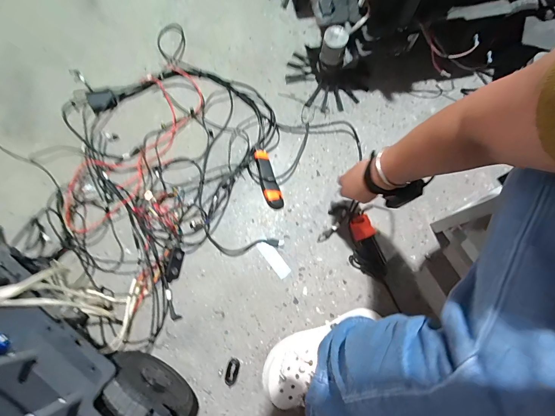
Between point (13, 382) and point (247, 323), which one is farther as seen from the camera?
point (247, 323)

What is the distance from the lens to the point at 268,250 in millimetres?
695

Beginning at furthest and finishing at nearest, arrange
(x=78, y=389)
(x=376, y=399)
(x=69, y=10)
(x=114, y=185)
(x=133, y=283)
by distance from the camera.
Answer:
(x=69, y=10), (x=114, y=185), (x=133, y=283), (x=78, y=389), (x=376, y=399)

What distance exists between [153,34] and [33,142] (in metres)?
0.417

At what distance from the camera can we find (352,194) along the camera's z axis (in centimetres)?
56.8

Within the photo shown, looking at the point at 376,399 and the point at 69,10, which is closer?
the point at 376,399

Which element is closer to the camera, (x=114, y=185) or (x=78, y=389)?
(x=78, y=389)

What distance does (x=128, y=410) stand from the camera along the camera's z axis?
1.517 ft

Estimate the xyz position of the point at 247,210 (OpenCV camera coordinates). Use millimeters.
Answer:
(-70, 5, 720)

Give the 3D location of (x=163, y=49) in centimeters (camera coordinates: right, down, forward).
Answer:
(-30.5, -42.2, 80.7)

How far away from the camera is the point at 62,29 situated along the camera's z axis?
81.6 centimetres

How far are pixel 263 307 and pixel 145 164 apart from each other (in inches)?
17.26

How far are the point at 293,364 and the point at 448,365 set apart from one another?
1.244 feet

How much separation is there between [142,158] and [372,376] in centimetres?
67.2

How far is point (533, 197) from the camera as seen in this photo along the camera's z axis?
0.269m

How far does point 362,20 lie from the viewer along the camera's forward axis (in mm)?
671

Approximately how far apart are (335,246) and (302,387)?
29.7 cm

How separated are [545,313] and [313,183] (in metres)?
0.560

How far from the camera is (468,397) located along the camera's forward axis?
0.664ft

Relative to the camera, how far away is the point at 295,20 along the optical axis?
856 mm

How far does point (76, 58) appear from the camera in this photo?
0.818 m

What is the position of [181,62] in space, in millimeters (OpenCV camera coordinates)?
(-254, -382, 798)

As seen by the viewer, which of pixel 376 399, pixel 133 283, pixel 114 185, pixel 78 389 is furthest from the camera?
pixel 114 185
